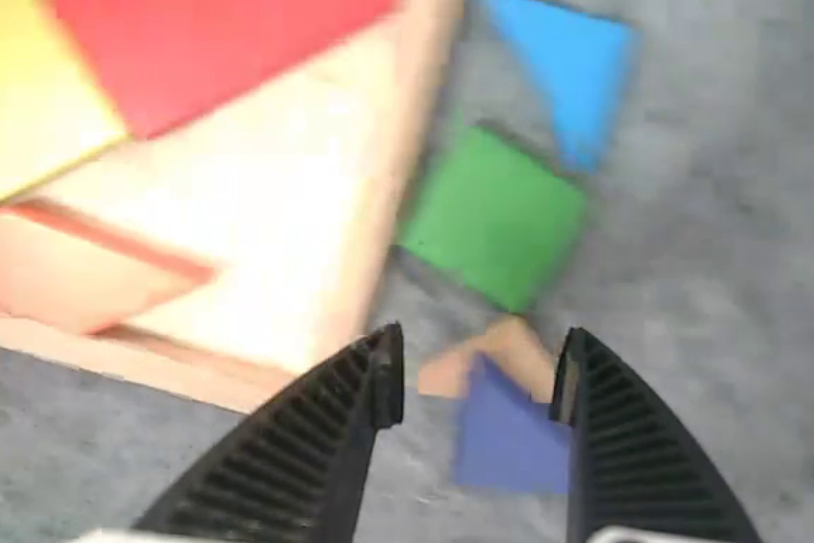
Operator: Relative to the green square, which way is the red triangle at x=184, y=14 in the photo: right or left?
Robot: Left
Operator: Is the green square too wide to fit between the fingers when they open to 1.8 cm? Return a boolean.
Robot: True
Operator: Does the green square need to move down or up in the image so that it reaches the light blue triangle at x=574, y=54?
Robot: Up
